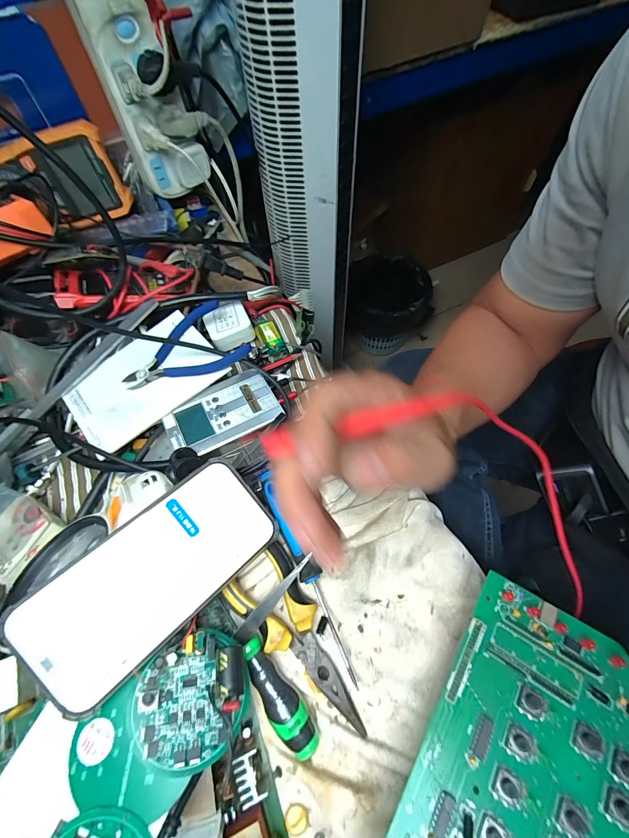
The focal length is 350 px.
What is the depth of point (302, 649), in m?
0.242
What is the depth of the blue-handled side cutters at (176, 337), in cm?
34.4
